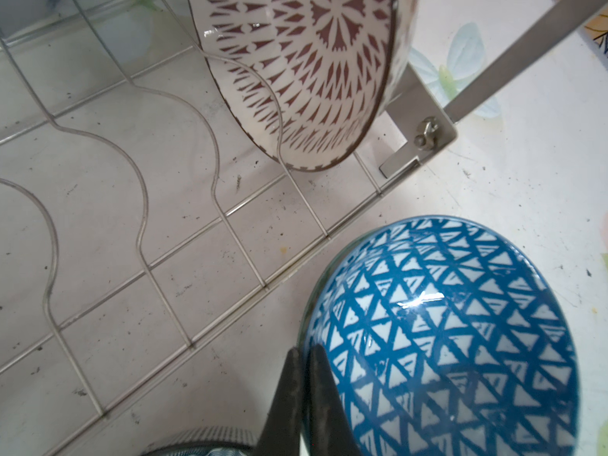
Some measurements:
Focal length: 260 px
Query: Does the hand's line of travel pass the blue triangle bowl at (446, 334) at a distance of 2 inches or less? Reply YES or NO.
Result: NO
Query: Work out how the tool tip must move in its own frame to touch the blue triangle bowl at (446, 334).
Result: right by 3.0 inches; down by 1.1 inches; forward by 1.4 inches
